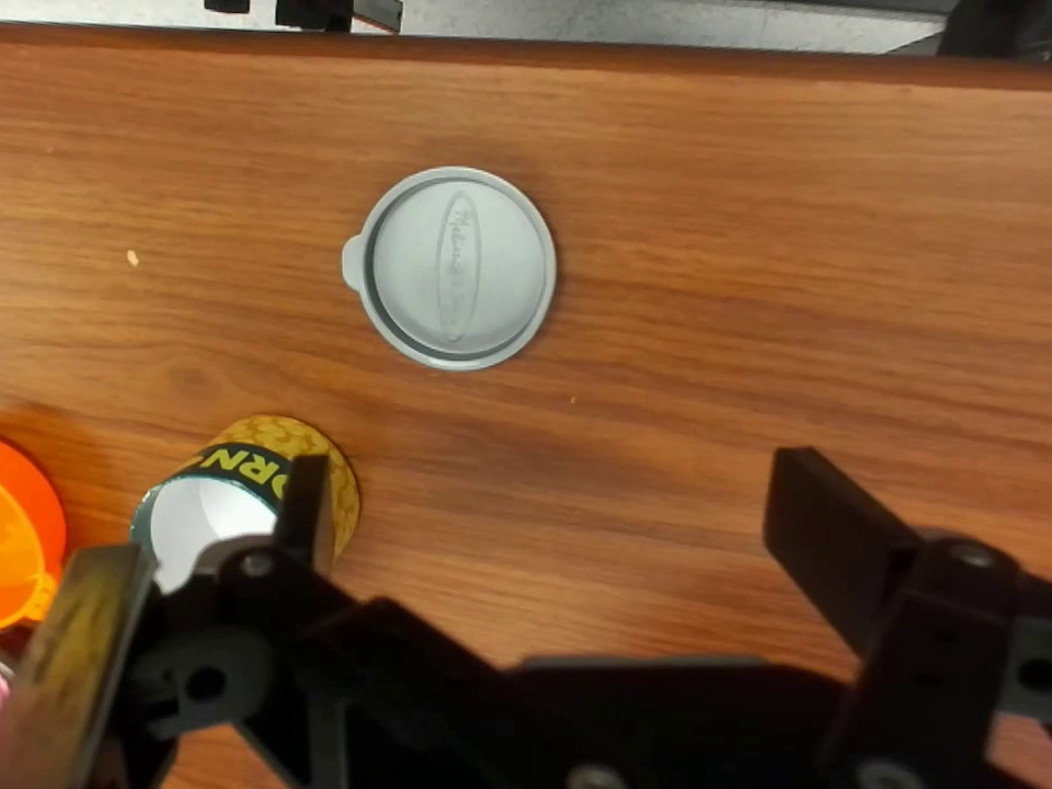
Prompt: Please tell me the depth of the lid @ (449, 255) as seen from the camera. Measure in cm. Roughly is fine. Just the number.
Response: 26

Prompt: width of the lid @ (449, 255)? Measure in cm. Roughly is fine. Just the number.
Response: 7

